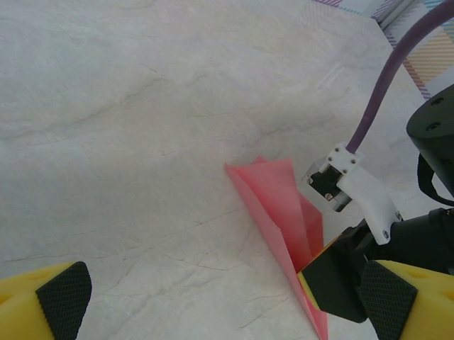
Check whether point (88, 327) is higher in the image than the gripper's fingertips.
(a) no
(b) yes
a
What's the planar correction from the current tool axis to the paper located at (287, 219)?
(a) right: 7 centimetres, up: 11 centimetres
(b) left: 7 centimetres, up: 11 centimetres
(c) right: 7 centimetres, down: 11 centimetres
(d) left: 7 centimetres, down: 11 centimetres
c
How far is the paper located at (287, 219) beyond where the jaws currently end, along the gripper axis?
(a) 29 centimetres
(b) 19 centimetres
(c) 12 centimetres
b
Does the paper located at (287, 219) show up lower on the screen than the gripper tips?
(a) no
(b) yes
a
